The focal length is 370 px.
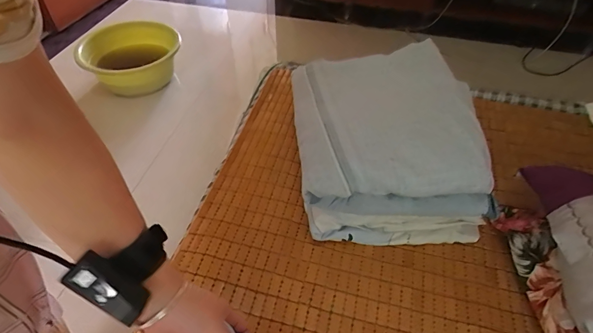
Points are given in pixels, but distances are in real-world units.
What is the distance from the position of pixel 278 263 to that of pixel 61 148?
34.7cm

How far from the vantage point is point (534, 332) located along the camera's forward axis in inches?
19.56

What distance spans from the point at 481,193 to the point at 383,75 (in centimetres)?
24.7

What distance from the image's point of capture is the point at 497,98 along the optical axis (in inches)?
30.97

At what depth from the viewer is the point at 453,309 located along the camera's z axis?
52.4cm

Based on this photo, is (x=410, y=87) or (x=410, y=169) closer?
(x=410, y=169)

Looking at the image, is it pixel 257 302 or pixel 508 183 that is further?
pixel 508 183

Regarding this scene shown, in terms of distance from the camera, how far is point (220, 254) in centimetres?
57.5

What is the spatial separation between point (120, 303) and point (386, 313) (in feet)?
1.18

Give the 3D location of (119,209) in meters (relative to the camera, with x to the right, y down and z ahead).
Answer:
(-0.167, 0.041, 0.352)

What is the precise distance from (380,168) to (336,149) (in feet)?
0.21

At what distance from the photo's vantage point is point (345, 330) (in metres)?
0.51

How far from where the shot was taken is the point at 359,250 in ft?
1.94

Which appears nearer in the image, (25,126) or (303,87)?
(25,126)

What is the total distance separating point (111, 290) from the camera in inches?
12.26

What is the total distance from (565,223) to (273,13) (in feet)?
6.65

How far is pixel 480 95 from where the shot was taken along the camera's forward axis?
0.82 meters

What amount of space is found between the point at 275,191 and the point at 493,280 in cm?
36.9

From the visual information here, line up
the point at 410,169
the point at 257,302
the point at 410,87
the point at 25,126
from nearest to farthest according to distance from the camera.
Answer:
the point at 25,126, the point at 410,169, the point at 257,302, the point at 410,87

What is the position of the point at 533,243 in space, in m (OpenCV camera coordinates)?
(0.354, 0.115, 0.557)

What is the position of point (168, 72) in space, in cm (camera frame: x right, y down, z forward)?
(-52.5, -38.8, 153.9)

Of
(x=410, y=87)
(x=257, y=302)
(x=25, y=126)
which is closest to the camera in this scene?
(x=25, y=126)

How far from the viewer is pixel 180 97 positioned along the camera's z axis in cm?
158.1
